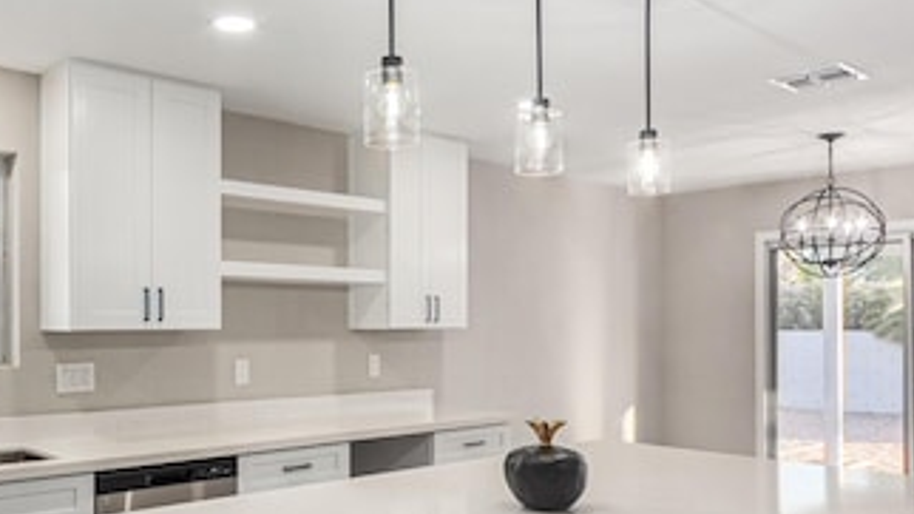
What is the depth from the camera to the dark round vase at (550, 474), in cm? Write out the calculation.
Edge pixels: (503, 476), (588, 476)
Actual size across the line of sight ≈ 21.4 cm
Apparent size = 588 - 503 = 85 px
Focal length ≈ 870 px
Depth = focal length * actual size / apparent size = 870 * 21.4 / 85 = 219.0 cm
